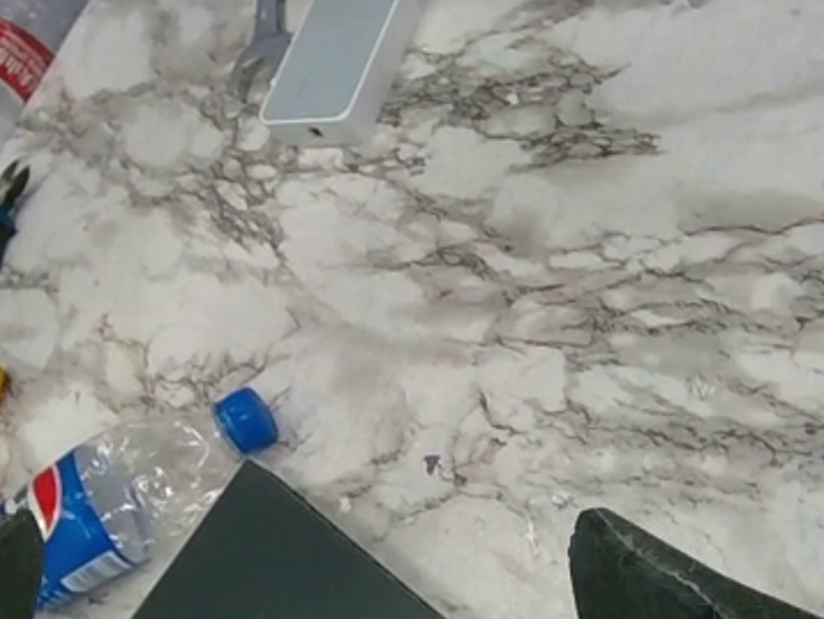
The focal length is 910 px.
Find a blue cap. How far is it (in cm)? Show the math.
Position in the image: (245, 419)
Endpoints: (232, 393), (260, 449)
Apparent span = sqrt((260 - 232)^2 + (449 - 393)^2) = 63 px
Physical span ≈ 3.0 cm
Distance = focal length * physical span / apparent span = 910 * 3.0 / 63 = 43.3 cm
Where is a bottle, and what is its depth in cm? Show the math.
Position in the image: (137, 483)
Endpoints: (112, 430), (168, 536)
Apparent span = sqrt((168 - 112)^2 + (536 - 430)^2) = 120 px
Physical span ≈ 6.2 cm
Distance = focal length * physical span / apparent span = 910 * 6.2 / 120 = 47.0 cm
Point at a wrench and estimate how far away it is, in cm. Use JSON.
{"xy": [266, 49], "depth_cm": 58.3}
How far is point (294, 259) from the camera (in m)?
0.49
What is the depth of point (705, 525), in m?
0.33
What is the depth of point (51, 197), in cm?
66.3
